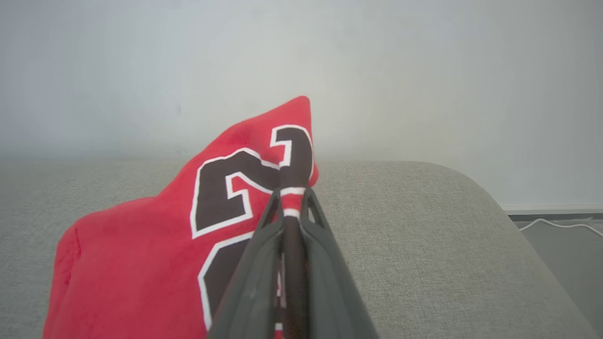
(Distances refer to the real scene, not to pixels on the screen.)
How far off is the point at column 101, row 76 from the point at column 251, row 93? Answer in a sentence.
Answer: My estimate is 0.231 m.
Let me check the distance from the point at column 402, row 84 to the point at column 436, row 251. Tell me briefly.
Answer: Looks like 0.289 m.
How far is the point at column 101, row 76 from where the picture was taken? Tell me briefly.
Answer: Somewhere near 0.347 m.
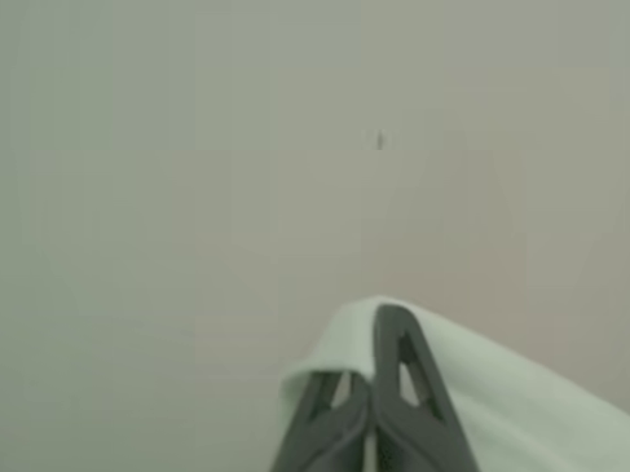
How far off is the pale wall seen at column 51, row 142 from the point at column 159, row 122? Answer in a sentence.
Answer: My estimate is 0.060 m.
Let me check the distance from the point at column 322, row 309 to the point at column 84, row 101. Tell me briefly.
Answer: Looks like 0.199 m.
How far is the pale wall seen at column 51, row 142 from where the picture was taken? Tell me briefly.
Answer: Somewhere near 0.362 m.
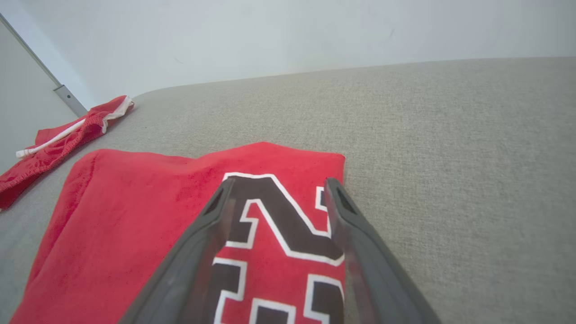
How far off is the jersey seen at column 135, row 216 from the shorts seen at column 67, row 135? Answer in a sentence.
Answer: My estimate is 0.357 m.
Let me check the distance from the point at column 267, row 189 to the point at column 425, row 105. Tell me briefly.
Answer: Looks like 0.169 m.
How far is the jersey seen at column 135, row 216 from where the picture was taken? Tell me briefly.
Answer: Somewhere near 0.135 m.
